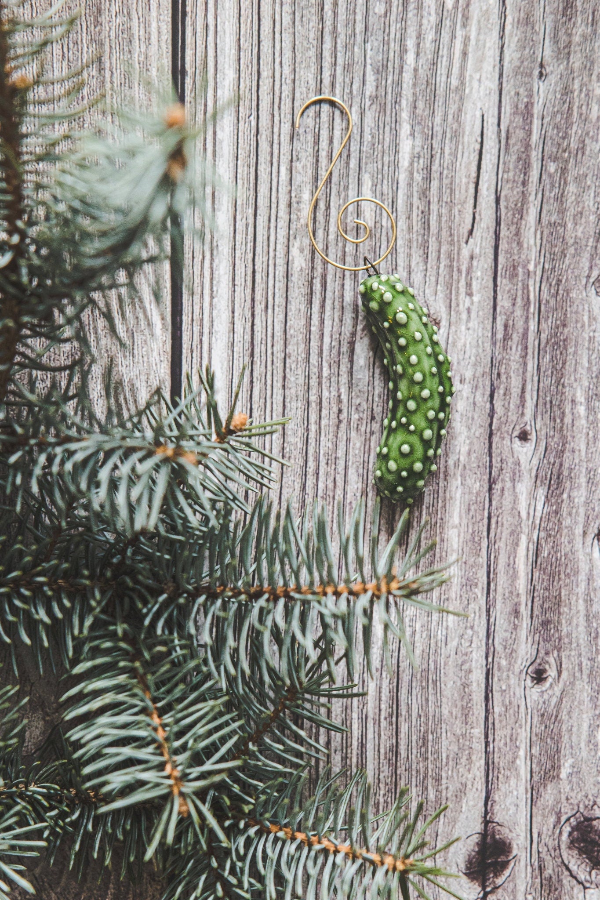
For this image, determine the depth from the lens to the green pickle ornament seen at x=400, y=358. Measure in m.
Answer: Approximately 0.306 metres.
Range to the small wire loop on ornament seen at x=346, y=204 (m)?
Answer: The depth is 0.316 metres.
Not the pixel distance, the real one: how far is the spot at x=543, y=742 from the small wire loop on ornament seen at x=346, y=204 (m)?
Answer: About 0.213 metres apart.
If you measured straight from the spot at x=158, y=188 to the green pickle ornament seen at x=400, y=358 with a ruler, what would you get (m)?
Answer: They're about 0.142 metres apart.
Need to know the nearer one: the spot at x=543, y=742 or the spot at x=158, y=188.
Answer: It's the spot at x=158, y=188.
